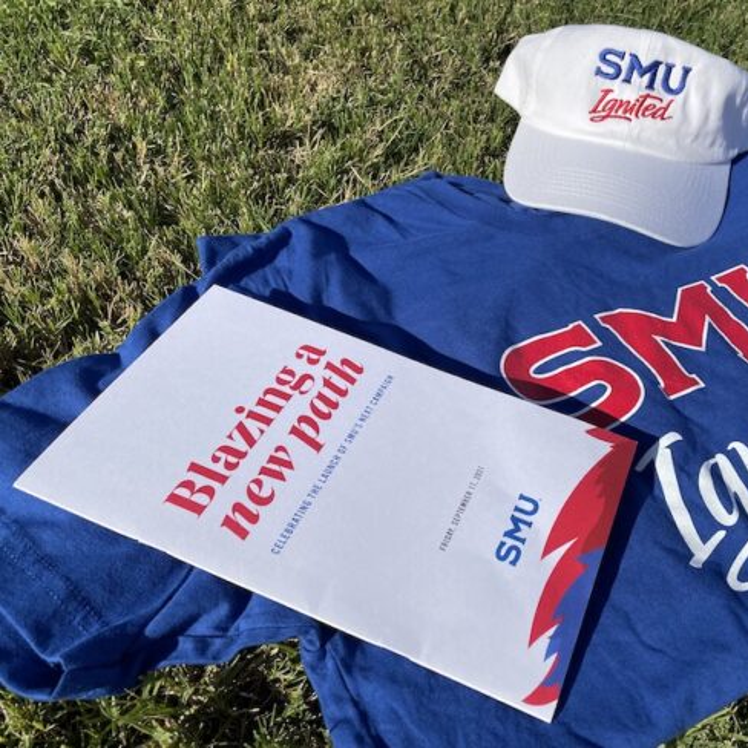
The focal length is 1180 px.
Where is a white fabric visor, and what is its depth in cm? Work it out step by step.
Location: (616, 186)
Opposite edges: (506, 160), (722, 210)
Apparent size = √((722 - 506)² + (210 - 160)²) = 222 px
Real size ≈ 12.2 cm
Distance = focal length · real size / apparent size = 1180 · 12.2 / 222 = 64.8 cm
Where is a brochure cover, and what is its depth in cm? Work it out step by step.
Location: (351, 489)
Opposite edges: (94, 402), (595, 572)
Apparent size = √((595 - 94)² + (572 - 402)²) = 529 px
Real size ≈ 22.8 cm
Distance = focal length · real size / apparent size = 1180 · 22.8 / 529 = 50.9 cm
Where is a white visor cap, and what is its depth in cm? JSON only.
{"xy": [630, 127], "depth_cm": 65.3}
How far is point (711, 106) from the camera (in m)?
0.66
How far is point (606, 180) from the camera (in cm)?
64.0
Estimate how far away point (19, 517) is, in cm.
49.3
